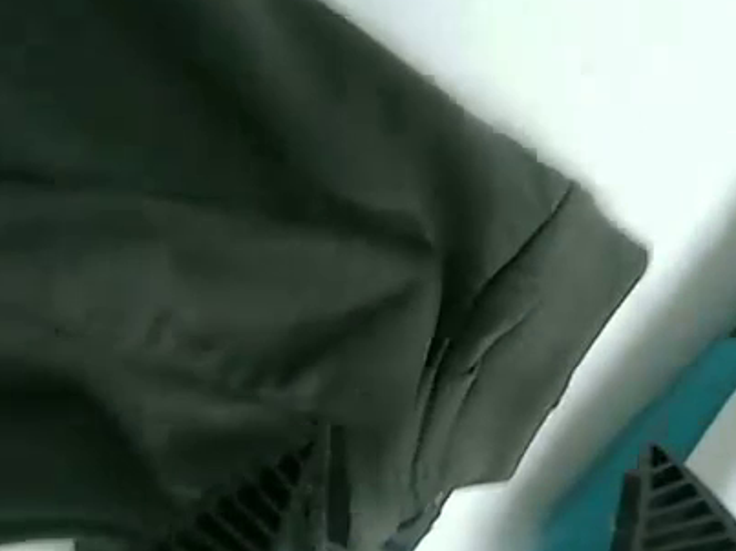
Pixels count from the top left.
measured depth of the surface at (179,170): 15.9 centimeters
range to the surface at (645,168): 19.4 centimeters
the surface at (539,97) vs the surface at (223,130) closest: the surface at (223,130)
